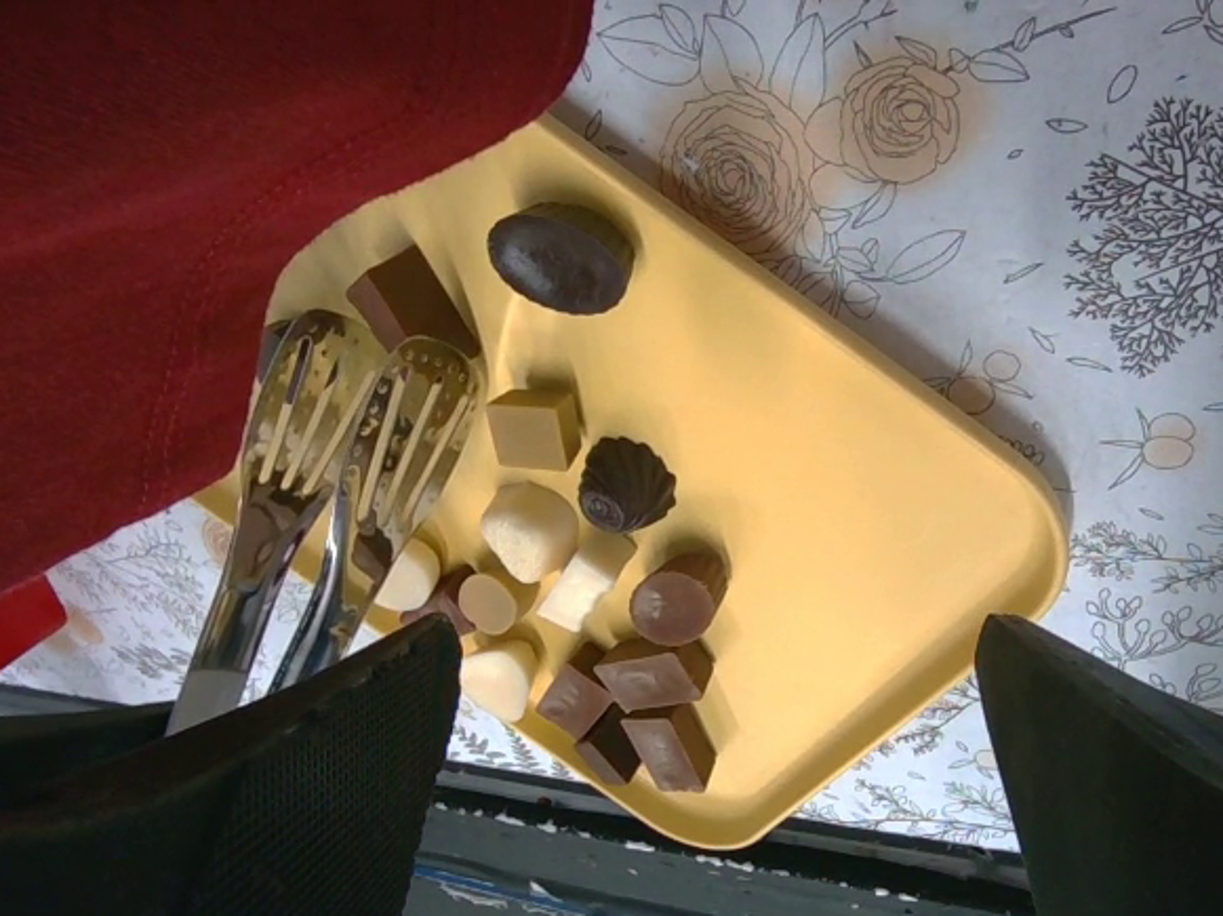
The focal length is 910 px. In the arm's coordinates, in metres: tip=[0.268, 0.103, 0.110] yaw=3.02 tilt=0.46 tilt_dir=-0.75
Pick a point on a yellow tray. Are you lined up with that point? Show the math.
Yellow tray: at (876, 510)
Spot straight below the gripper: (869, 382)
Gap right in the image ≈ 0.003 m
Gap up in the image ≈ -0.043 m
Image right, in the arm's axes = (cos(yaw), sin(yaw)) = (cos(3.02), sin(3.02)) = (-0.993, 0.121)
Image up, in the arm's axes = (-sin(yaw), cos(yaw)) = (-0.121, -0.993)
Move = gap right * image right + gap up * image up = 0.003 * (-0.993, 0.121) + (-0.043) * (-0.121, -0.993) = (0.002, 0.043) m
Target = tip + move = (0.268, 0.103) + (0.002, 0.043) = (0.270, 0.146) m
Distance to move = sqrt(0.002^2 + 0.043^2) = 0.043 m
Lined up (within 0.02 m)? 0.043 >= 0.02, so no
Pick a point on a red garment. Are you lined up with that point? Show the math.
Red garment: at (95, 156)
Spot straight below the gripper: (869, 382)
Gap right in the image ≈ -0.052 m
Gap up in the image ≈ 0.079 m
Image right, in the arm's axes = (cos(yaw), sin(yaw)) = (cos(3.02), sin(3.02)) = (-0.993, 0.121)
Image up, in the arm's axes = (-sin(yaw), cos(yaw)) = (-0.121, -0.993)
Move = gap right * image right + gap up * image up = -0.052 * (-0.993, 0.121) + 0.079 * (-0.121, -0.993) = (0.042, -0.085) m
Target = tip + move = (0.268, 0.103) + (0.042, -0.085) = (0.310, 0.018) m
Distance to move = sqrt(0.042^2 + (-0.085)^2) = 0.095 m
Lined up (within 0.02 m)? 0.095 >= 0.02, so no
